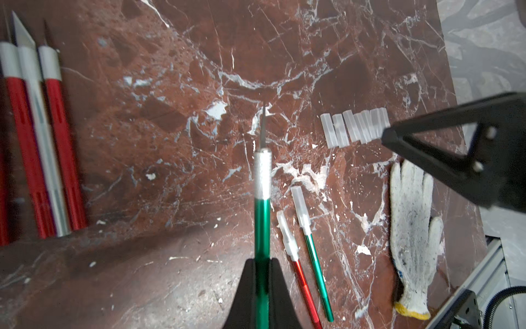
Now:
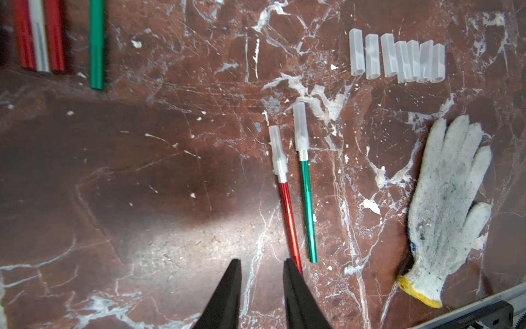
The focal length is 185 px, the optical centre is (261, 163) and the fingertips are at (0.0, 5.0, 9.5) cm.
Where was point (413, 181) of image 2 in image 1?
[387, 217]
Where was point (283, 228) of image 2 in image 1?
[301, 299]
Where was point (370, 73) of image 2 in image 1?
[341, 145]
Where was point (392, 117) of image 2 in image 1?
[362, 171]
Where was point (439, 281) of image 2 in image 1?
[423, 295]
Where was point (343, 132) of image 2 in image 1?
[331, 196]
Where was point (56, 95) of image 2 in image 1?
[76, 251]
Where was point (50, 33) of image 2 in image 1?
[68, 194]
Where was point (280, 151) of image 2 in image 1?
[288, 232]
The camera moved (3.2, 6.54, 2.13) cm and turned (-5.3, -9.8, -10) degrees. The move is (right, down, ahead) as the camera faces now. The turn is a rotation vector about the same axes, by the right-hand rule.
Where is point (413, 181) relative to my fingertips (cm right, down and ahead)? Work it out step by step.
In image 1: (387, 217)
Lens distortion: small
Without the rotation = (387, 217) rotated by (5.3, 9.8, 10) degrees = (423, 231)
Disparity in y = 231 − 181 = 50 px
Pixels from centre = 231 − 163 = 68 px
Depth = (focal length × move down − pixels from centre × move ahead) / disparity = (185 × 6.54 − 68 × 2.13) / 50 = (1209.9 − 144.84) / 50 = 1065.06 / 50 = 21.3 cm
Right of the camera ≈ 17.6 cm
Down from the camera ≈ 1.9 cm
From the fingertips = (right, down, depth) − fingertips = (17.6, 1.9, 21.3) − (0.0, 5.0, 9.5) = (17.6, -3.1, 11.8) cm
Would the fingertips close on that exact spot? no
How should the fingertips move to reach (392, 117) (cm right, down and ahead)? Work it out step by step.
In image 1: (362, 171)
Lens distortion: small
Without the rotation = (362, 171) rotated by (5.3, 9.8, 10) degrees = (405, 176)
Disparity in y = 176 − 117 = 59 px
Pixels from centre = 176 − 163 = 13 px
Depth = (focal length × move down − pixels from centre × move ahead) / disparity = (185 × 6.54 − 13 × 2.13) / 59 = (1209.9 − 27.69) / 59 = 1182.21 / 59 = 20.0 cm
Right of the camera ≈ 14.2 cm
Down from the camera ≈ -4.7 cm
From the fingertips = (right, down, depth) − fingertips = (14.2, -4.7, 20.0) − (0.0, 5.0, 9.5) = (14.2, -9.7, 10.5) cm
Would the fingertips close on that exact spot? no
